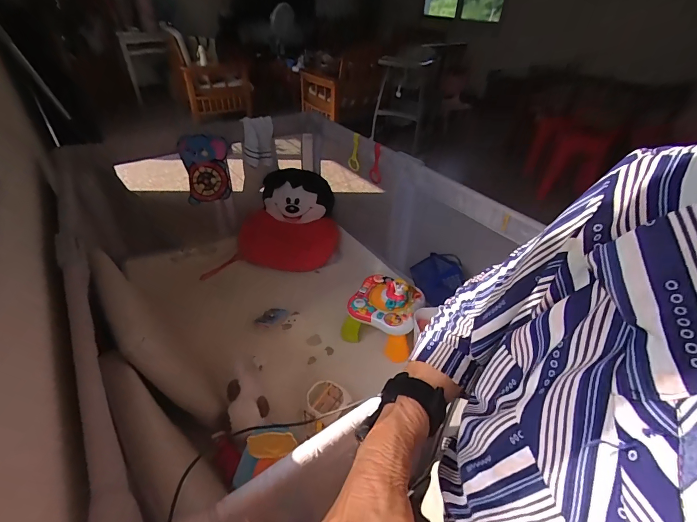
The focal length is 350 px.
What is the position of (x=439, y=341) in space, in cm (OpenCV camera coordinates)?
(8.9, 7.9, 34.6)

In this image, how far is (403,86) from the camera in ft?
6.180

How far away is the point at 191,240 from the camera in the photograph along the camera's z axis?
2.134 meters

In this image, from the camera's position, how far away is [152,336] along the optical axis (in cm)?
113.6

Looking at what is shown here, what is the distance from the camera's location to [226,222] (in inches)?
81.51

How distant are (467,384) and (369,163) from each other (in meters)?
1.328

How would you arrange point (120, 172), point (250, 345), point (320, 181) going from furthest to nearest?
point (120, 172), point (320, 181), point (250, 345)

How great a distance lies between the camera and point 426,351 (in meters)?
0.345

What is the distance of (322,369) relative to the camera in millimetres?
1429

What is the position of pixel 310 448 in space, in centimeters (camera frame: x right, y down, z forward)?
(-5.9, 29.2, 55.1)

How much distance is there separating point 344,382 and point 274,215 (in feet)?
3.086

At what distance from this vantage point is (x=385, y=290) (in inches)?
54.94

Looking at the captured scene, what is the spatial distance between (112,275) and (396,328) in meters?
0.967

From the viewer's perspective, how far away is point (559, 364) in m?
0.185

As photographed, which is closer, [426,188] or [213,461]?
[213,461]

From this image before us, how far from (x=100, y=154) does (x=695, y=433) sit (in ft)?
6.762

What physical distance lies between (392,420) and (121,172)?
2.733 m

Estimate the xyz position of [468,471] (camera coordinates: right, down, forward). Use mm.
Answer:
(86, 151, 253)

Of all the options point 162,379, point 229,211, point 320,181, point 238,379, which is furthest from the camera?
point 229,211

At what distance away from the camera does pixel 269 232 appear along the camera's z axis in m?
2.204

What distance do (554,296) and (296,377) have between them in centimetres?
128.6

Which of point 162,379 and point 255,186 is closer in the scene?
point 162,379

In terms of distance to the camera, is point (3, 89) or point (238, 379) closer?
point (238, 379)
